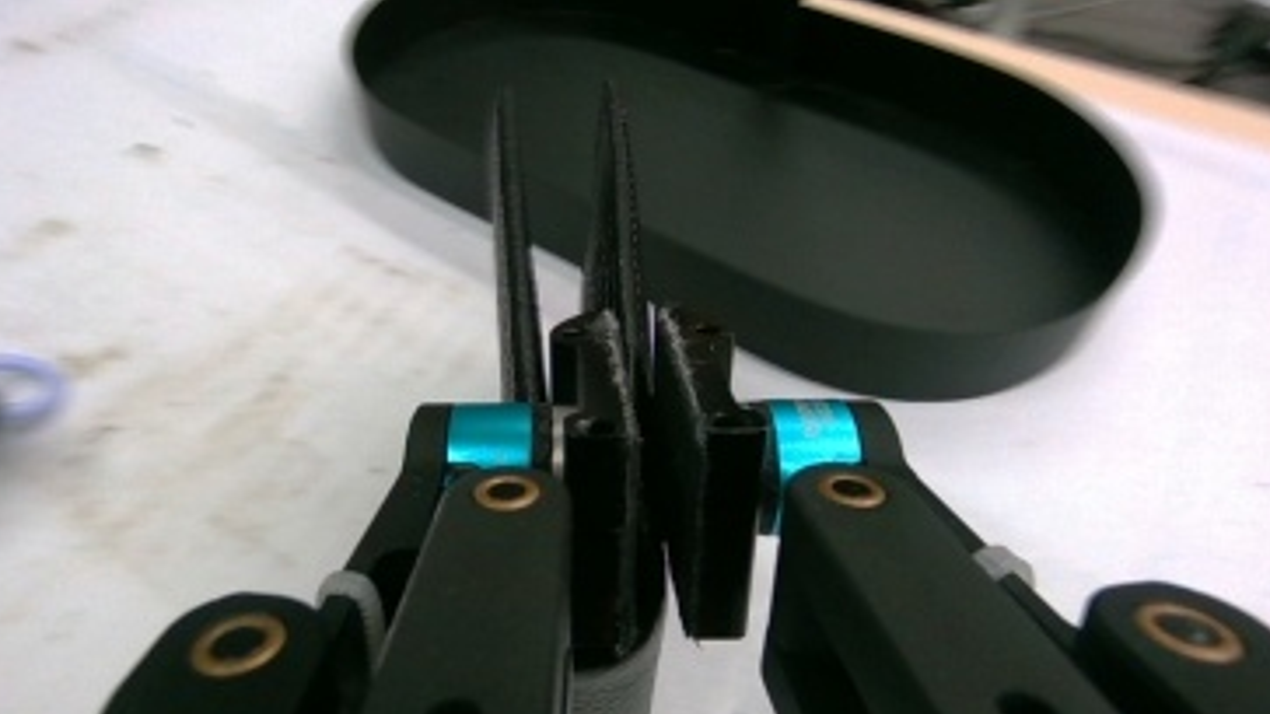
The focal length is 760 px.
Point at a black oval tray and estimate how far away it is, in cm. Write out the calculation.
Position in the image: (890, 204)
Edge pixels: (353, 40), (1103, 290)
Size in pixels = √((1103 - 353)² + (290 - 40)²) = 791 px
True size ≈ 28.7 cm
Distance = focal length · true size / size in pixels = 760 · 28.7 / 791 = 27.6 cm
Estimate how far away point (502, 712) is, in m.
0.052
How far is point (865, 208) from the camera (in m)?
0.275
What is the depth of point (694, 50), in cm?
33.7
